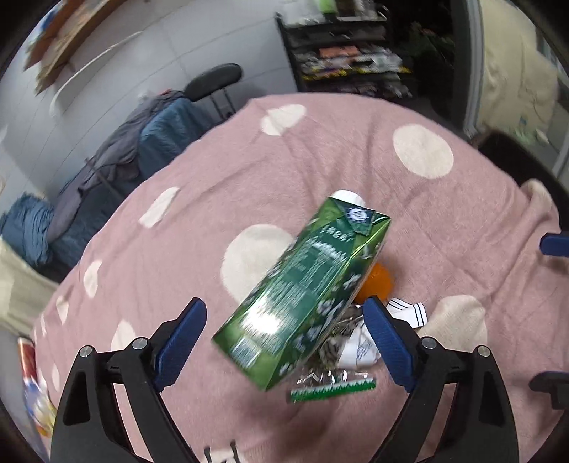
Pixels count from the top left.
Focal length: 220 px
Pixel <426, 398> vs pixel <349, 362>: is the first one nearer the camera? Answer: yes
Find which of pixel <439, 208> and pixel <138, 176> lies farther from the camera. Tell me briefly. Answer: Looking at pixel <439, 208> and pixel <138, 176>, the one further back is pixel <138, 176>.
Where along the depth axis is pixel <290, 266>, counting from the camera? Tell me briefly. Answer: In camera coordinates, pixel <290, 266> has a depth of 11.9 cm.
